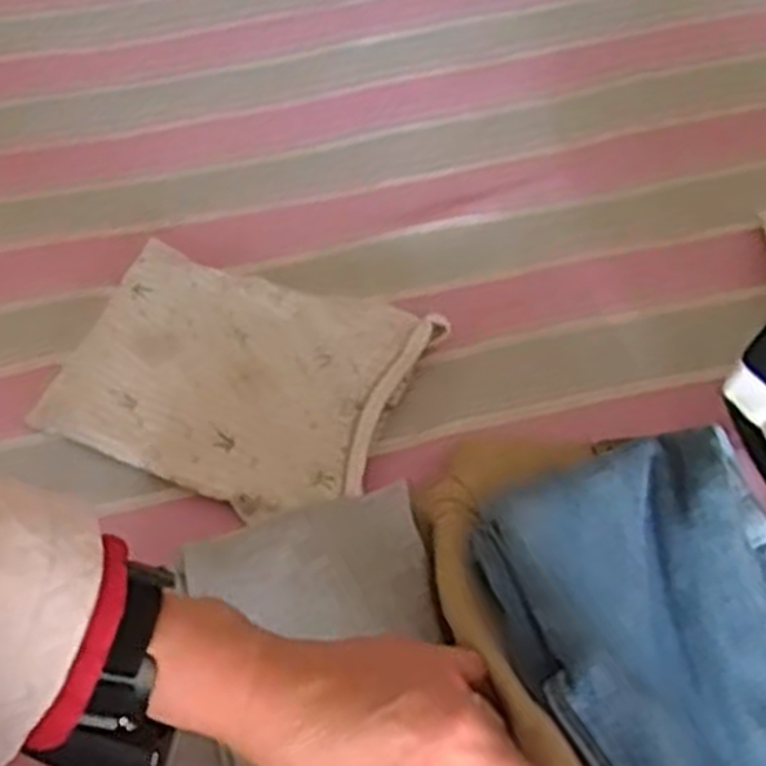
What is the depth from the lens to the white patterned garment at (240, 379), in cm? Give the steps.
Edges: (66, 360), (363, 491)
Physical size parallel to the image plane ~ 21.5 cm
Apparent size = sqrt((363 - 66)**2 + (491 - 360)**2) = 325 px
Focal length ~ 1050 px
Depth = focal length * physical size / apparent size = 1050 * 21.5 / 325 = 69.5 cm
